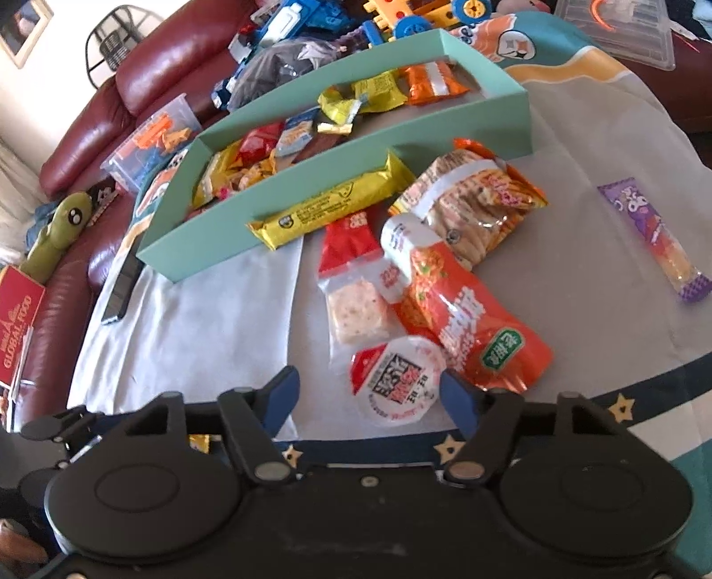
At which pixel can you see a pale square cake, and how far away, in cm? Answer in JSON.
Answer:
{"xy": [356, 307], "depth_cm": 19.8}

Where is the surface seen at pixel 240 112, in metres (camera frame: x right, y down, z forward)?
(-0.180, -0.255, 0.391)

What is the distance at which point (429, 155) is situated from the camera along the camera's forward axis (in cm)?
22.6

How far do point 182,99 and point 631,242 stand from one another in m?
0.970

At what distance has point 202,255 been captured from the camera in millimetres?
293

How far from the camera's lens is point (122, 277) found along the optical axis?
1.280ft

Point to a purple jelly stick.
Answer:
[654,240]

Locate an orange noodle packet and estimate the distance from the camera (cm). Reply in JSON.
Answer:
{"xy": [471, 329], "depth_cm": 15.2}

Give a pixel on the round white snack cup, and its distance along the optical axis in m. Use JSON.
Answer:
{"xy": [398, 385], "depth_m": 0.139}

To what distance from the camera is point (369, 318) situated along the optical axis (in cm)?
19.1

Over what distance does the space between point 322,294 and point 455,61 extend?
32.9 cm

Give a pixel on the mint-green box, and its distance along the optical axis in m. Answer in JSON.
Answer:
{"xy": [208, 249], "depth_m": 0.287}

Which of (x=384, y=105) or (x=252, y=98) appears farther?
(x=252, y=98)

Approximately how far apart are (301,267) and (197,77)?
3.642ft

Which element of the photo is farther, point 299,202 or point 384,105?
point 384,105

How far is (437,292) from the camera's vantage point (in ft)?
0.546

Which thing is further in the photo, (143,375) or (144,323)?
(144,323)

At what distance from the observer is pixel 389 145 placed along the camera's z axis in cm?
21.8

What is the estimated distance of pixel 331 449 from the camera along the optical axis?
0.173 metres

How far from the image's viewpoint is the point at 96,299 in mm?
808

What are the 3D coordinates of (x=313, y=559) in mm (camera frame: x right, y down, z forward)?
(-8, 38, 36)

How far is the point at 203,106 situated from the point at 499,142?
1.092 m

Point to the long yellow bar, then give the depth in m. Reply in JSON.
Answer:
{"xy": [329, 206], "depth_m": 0.235}
